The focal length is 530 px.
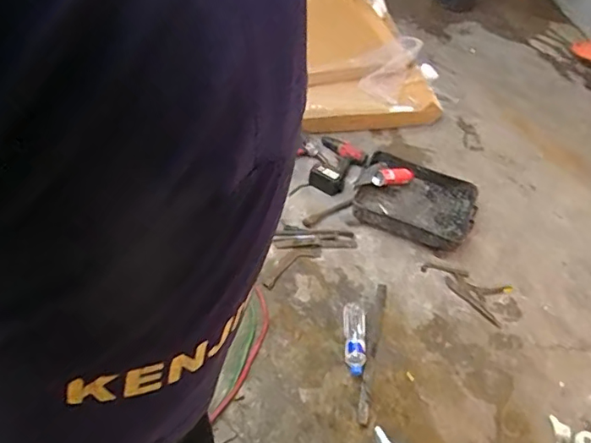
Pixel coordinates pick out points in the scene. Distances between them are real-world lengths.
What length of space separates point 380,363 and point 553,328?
57.6cm

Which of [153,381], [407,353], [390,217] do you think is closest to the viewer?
[153,381]

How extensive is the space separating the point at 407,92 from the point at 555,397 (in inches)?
49.98

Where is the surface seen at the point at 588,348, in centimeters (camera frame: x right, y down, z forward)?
(89.0, 38.7, 161.8)

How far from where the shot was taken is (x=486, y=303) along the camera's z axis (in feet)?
5.416

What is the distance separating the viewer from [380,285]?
166.0 cm

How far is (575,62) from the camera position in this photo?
2.444 m

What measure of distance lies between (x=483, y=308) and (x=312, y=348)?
0.554m

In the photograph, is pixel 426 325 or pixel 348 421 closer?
pixel 348 421

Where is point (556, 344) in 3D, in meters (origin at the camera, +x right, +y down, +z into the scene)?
(0.796, 0.375, 1.621)

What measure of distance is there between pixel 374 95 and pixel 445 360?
3.681ft

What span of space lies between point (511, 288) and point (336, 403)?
2.207 ft

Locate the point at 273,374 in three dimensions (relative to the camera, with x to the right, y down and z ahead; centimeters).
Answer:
(-6.1, 42.5, 147.3)

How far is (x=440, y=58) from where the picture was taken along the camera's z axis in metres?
2.342

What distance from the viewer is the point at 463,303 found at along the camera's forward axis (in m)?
1.651

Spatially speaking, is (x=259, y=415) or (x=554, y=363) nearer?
(x=259, y=415)

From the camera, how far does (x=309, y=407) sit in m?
1.425

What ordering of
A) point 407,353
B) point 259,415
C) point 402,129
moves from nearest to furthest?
point 259,415 → point 407,353 → point 402,129

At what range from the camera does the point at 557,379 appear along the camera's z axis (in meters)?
1.536

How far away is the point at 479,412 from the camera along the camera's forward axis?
1.439 metres

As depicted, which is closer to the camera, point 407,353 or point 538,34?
point 407,353

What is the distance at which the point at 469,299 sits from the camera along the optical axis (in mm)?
1655

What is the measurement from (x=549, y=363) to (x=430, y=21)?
1.739m
